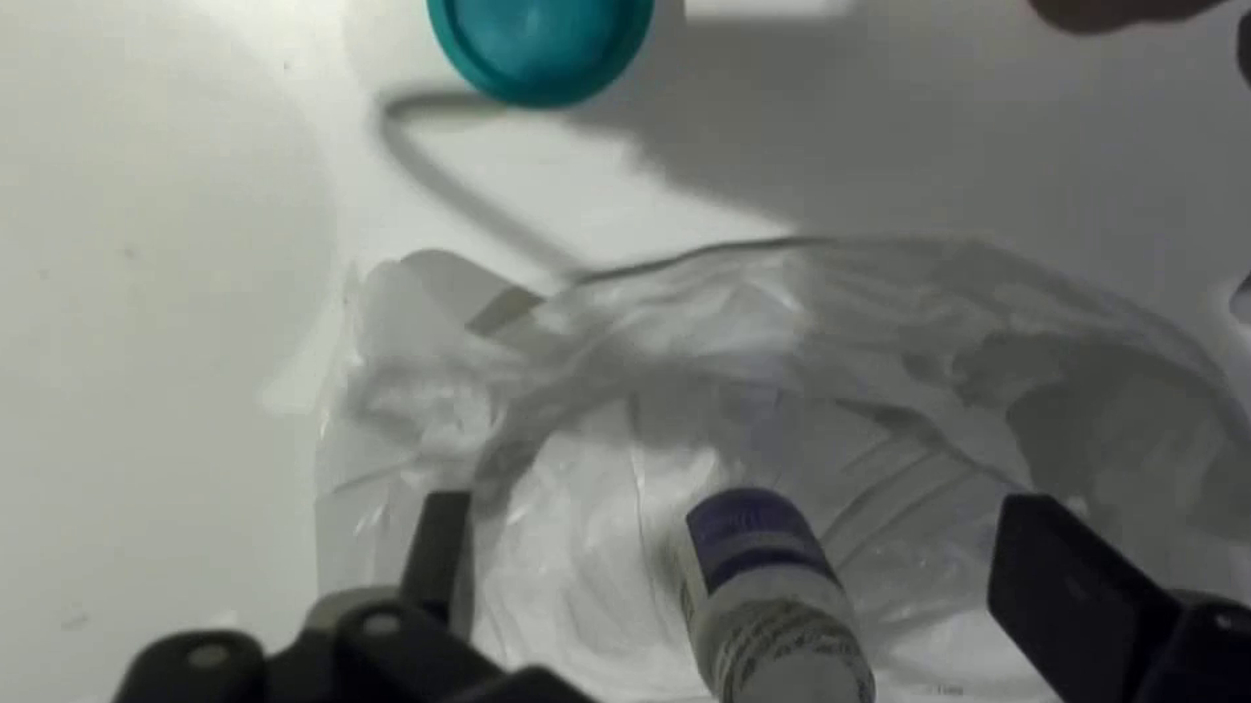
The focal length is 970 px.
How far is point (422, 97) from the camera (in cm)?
27.5
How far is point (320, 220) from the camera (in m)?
0.288
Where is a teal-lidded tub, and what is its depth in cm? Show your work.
Pixel: (540, 3)
Edge pixels: (427, 9), (653, 9)
Apparent size = 653 − 427 = 226 px
Actual size ≈ 5.0 cm
Distance = focal length × actual size / apparent size = 970 × 5.0 / 226 = 21.5 cm
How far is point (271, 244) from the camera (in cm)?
29.0
